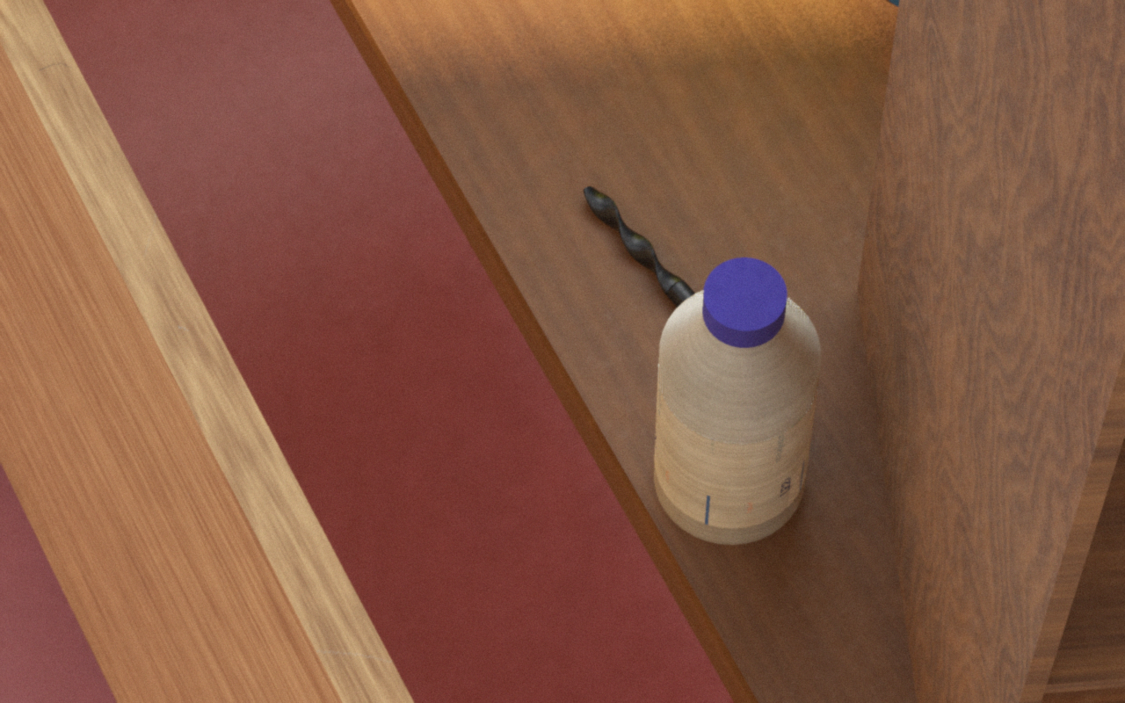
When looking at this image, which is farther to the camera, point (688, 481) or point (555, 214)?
point (555, 214)

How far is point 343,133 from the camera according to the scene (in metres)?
2.49

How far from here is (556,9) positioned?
1455mm

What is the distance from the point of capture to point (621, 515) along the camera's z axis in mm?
2348

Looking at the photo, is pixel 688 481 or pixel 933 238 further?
pixel 688 481

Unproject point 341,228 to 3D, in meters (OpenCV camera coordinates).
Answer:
(-0.159, -0.089, 2.457)

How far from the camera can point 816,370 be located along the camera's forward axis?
1.25m

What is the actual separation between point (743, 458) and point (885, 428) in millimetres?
89

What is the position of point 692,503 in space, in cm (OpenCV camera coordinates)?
(5.0, 5.8, 131.4)

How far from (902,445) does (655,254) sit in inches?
6.03

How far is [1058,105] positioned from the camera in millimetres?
920

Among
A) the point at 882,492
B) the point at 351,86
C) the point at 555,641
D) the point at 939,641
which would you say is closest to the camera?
the point at 939,641

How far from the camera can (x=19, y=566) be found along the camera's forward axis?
7.653ft

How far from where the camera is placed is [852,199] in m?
1.41

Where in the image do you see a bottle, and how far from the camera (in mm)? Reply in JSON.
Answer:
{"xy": [736, 405], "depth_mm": 1241}

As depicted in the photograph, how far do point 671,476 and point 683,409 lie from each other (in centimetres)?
6.4

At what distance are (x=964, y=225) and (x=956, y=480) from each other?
0.10 m

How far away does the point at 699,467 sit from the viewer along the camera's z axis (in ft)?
4.21
